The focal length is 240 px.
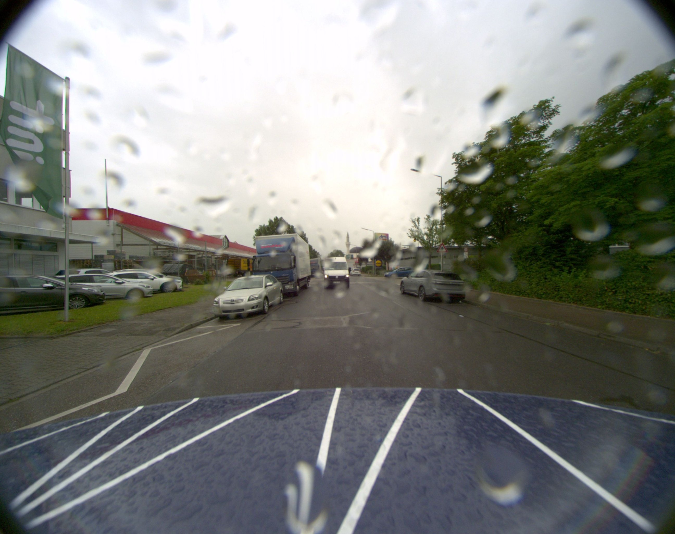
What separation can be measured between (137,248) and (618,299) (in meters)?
43.3

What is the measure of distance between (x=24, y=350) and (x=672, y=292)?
610 inches

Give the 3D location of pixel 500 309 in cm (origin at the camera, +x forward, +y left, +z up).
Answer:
(925, -630, -154)

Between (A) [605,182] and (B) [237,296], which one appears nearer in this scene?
(B) [237,296]

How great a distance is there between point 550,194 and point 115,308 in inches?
749

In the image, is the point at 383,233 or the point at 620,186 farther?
the point at 383,233

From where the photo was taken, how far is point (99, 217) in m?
28.0

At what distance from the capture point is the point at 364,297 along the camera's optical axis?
13027 millimetres

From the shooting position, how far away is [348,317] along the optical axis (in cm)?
806

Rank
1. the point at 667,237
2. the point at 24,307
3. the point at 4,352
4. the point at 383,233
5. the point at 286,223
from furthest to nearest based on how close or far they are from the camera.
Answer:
the point at 383,233 > the point at 286,223 > the point at 24,307 > the point at 667,237 > the point at 4,352

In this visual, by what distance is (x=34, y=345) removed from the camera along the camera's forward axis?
18.1 feet

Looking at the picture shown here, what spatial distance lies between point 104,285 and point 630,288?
66.9 ft

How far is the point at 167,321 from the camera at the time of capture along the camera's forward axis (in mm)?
8068

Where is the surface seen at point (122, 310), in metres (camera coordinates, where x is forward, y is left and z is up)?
(9.59, 8.77, -1.66)

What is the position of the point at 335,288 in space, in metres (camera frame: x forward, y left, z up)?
(17.96, 0.29, -1.44)

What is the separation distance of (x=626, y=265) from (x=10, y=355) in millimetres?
15552

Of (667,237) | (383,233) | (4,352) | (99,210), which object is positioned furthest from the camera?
(383,233)

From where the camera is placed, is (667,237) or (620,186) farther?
(620,186)

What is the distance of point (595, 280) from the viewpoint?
7997mm

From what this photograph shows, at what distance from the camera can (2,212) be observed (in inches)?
576

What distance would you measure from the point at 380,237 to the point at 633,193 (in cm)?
4030

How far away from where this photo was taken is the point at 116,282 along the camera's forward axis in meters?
12.1

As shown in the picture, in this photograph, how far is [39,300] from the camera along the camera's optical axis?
8.69 meters
